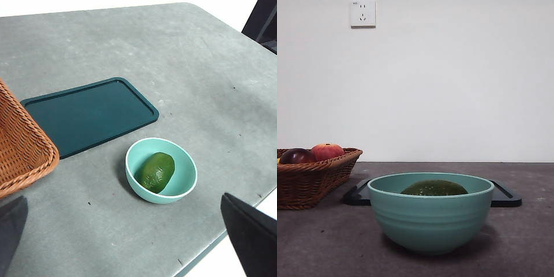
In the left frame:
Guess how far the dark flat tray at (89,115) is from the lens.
0.543 m

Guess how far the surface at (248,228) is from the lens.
0.100 m

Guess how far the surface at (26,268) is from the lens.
0.328 m

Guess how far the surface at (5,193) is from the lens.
0.328 m

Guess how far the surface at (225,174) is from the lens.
0.526 m

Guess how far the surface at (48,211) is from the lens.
0.385 m

